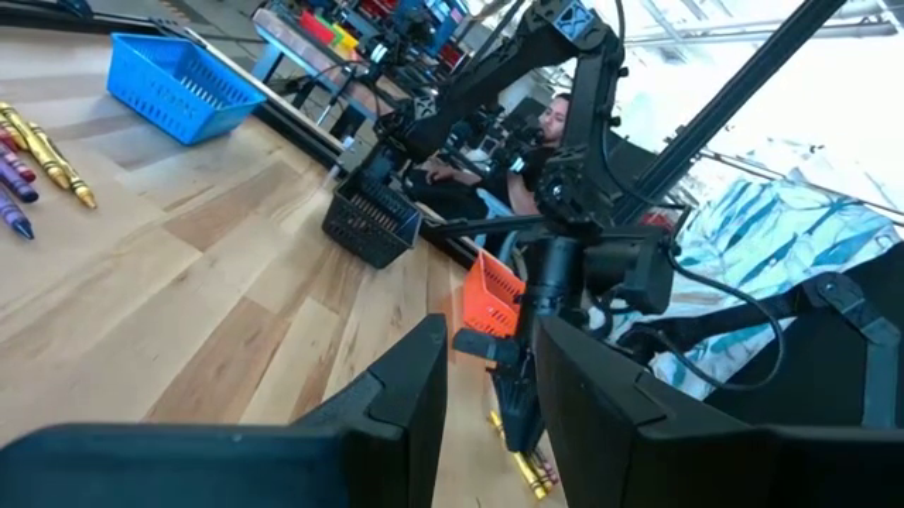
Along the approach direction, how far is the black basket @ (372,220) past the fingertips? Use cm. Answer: 41.2 centimeters
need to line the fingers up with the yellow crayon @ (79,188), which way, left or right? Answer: left
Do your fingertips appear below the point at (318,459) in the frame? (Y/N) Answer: N
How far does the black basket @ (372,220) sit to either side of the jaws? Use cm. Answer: left: 10.8 centimeters
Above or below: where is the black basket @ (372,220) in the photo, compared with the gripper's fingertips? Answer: above
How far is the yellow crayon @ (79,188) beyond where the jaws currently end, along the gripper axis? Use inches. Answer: 8.8 inches
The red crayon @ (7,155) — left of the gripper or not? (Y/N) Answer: Y
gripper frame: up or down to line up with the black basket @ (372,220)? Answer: down
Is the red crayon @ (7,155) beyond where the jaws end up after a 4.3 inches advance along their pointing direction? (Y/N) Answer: Y
